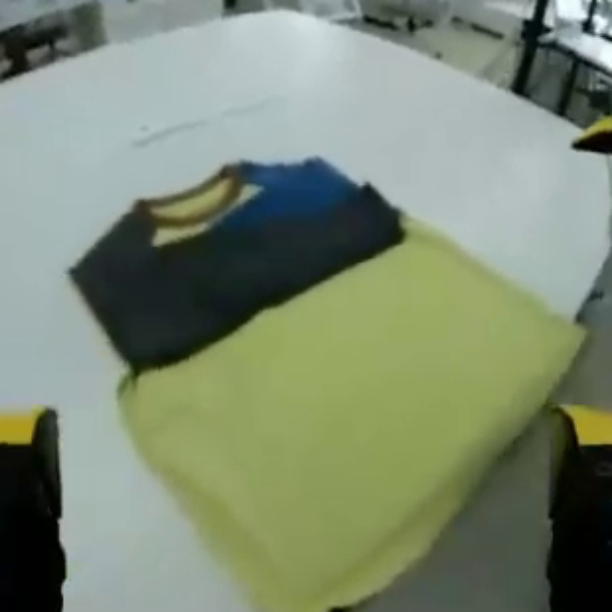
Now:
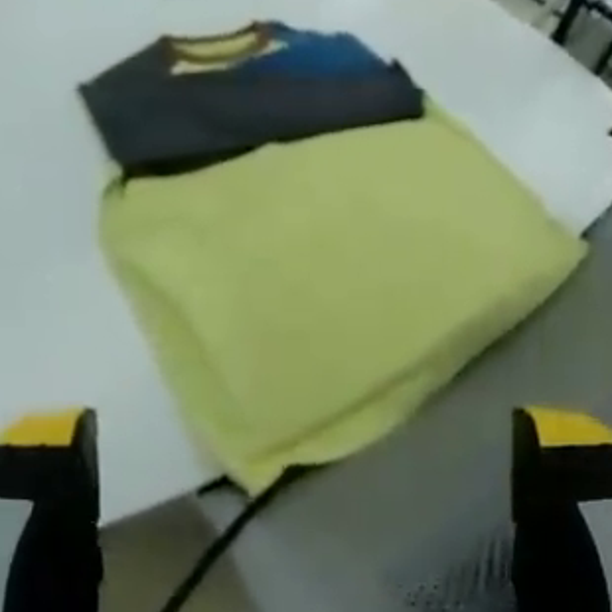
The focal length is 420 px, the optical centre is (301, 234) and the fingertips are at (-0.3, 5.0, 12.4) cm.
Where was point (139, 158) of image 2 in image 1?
[143, 352]
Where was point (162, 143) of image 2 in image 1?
[162, 331]
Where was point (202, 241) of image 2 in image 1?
[219, 427]
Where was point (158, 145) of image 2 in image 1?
[159, 334]
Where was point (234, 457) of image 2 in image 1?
[283, 607]
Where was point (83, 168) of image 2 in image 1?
[92, 363]
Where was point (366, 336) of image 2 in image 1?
[383, 482]
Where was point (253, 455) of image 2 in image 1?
[301, 602]
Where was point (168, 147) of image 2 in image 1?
[169, 334]
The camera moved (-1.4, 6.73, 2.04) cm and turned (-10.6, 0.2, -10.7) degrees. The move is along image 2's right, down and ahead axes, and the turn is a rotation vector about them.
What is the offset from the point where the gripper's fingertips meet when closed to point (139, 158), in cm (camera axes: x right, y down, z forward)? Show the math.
Same point in image 1: (143, 352)
Lens distortion: too large to triangulate
Depth: about 30.0 cm
Right of the camera: about -12.4 cm
Down from the camera: about -5.8 cm
From the fingertips = (right, down, depth) - fingertips = (-12.4, -5.8, 30.0) - (-0.3, 5.0, 12.4) = (-12.1, -10.8, 17.6) cm
Would the fingertips close on that exact spot? no
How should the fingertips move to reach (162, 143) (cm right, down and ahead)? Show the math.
Same point in image 1: (162, 331)
Lens distortion: too large to triangulate
Depth: about 31.8 cm
Right of the camera: about -11.1 cm
Down from the camera: about -7.3 cm
From the fingertips = (right, down, depth) - fingertips = (-11.1, -7.3, 31.8) - (-0.3, 5.0, 12.4) = (-10.8, -12.3, 19.4) cm
Would the fingertips close on that exact spot? no
